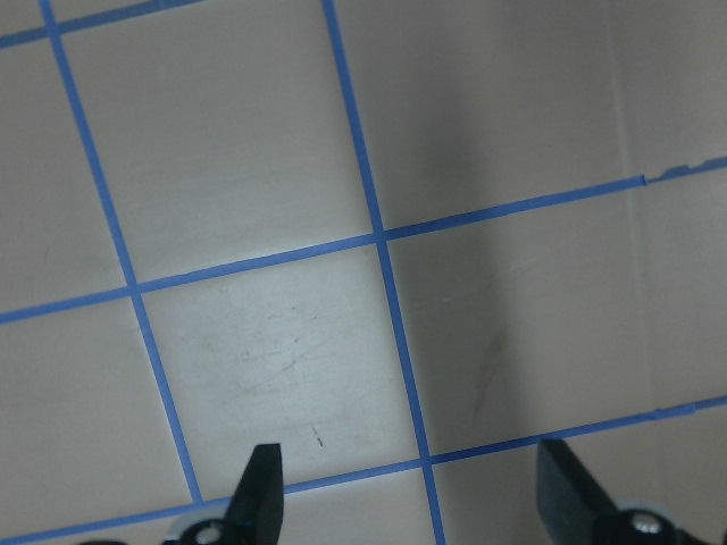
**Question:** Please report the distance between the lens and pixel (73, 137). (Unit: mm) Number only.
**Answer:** 471

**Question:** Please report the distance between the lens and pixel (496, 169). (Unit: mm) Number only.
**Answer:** 488

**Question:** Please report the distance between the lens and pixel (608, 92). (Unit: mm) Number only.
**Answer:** 478

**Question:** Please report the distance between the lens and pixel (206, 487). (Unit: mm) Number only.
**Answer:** 544

